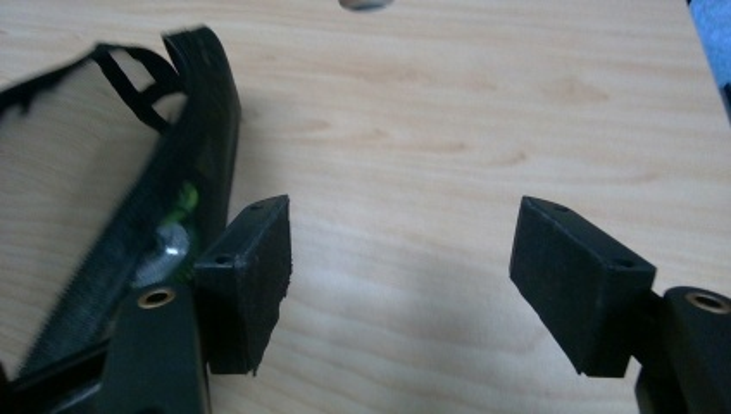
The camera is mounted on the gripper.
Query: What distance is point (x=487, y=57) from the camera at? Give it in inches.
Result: About 10.4 in.
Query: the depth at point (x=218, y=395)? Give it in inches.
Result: About 5.8 in.
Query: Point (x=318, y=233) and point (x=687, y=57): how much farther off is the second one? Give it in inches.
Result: About 2.3 in.
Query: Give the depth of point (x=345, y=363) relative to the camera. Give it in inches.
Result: About 5.9 in.
